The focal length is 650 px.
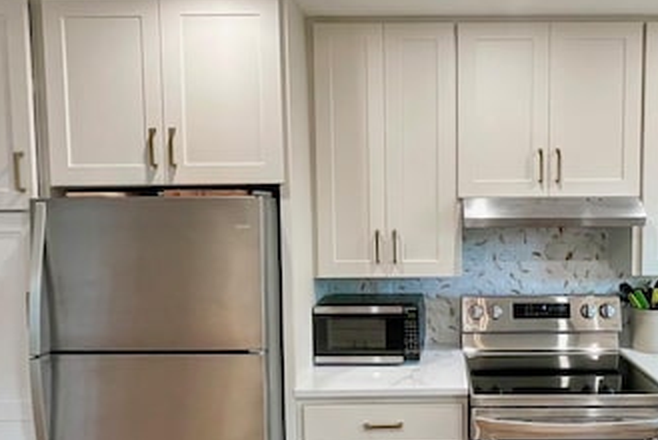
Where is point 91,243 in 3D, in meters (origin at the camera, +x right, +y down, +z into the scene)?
(-0.79, 0.09, 2.38)

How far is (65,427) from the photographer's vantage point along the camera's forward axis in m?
2.41

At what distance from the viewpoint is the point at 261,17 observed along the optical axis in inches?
96.4

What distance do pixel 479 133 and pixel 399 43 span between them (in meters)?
0.50

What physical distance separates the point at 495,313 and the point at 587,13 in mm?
1343

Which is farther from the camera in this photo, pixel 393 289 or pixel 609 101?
pixel 393 289

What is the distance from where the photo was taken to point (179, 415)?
2351mm

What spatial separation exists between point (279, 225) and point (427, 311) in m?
0.99

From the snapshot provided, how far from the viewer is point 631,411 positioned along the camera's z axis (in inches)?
85.2

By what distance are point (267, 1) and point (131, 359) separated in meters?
1.34

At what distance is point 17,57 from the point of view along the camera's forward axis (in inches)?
101

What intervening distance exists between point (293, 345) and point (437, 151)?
3.31 feet

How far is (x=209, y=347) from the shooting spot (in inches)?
92.1

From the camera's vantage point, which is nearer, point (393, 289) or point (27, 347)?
point (27, 347)

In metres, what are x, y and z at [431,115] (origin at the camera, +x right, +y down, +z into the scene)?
(0.44, -0.44, 2.77)

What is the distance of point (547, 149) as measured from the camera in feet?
8.86

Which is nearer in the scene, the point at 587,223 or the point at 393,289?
the point at 587,223

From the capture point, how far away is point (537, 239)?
2.99 meters

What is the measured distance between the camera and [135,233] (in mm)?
2360

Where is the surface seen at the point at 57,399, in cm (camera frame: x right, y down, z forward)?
(-92, 63, 240)

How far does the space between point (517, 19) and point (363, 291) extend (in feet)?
4.59
